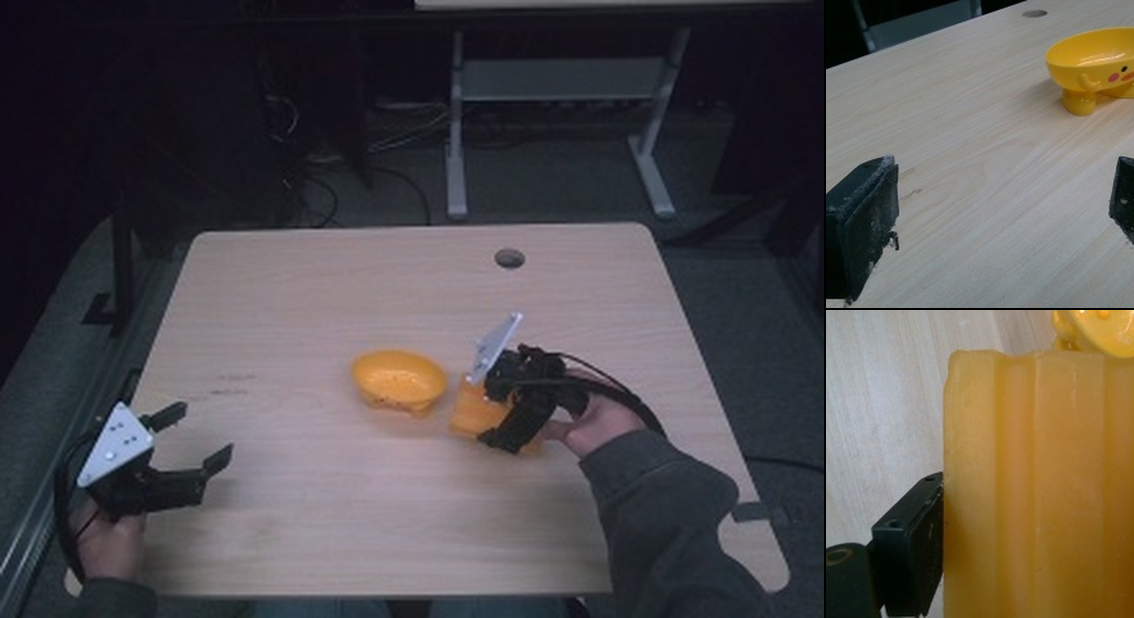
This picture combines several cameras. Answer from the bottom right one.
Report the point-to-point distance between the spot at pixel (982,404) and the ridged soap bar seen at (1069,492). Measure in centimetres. approx. 3.2 cm
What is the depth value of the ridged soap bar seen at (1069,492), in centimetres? approx. 7.3 cm
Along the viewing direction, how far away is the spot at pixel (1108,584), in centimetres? approx. 7.3 cm
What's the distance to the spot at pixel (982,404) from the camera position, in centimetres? approx. 7.8 cm
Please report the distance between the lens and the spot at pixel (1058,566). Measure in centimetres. approx. 7.4 cm
